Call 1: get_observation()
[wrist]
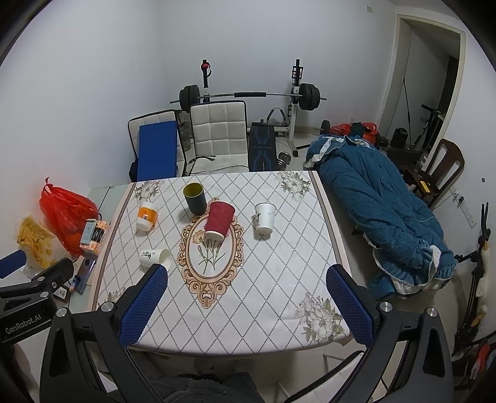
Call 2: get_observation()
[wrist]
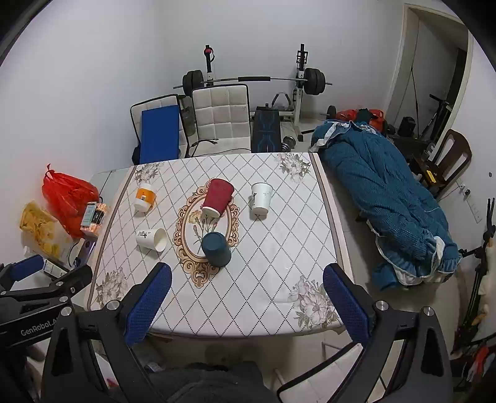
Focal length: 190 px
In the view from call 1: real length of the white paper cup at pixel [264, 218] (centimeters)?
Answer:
10.2 cm.
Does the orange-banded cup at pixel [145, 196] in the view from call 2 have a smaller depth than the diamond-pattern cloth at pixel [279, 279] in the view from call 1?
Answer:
No.
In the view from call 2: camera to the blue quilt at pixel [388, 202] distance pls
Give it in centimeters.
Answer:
97.5 cm.
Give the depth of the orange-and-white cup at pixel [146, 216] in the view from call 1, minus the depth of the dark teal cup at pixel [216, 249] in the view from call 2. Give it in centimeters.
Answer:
15.5 cm.
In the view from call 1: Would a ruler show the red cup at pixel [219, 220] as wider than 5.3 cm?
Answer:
Yes.
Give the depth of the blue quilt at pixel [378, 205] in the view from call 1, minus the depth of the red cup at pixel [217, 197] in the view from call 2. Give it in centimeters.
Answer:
51.1 cm.
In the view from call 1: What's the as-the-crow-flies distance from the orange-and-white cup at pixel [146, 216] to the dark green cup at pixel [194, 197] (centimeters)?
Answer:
18.9 cm.
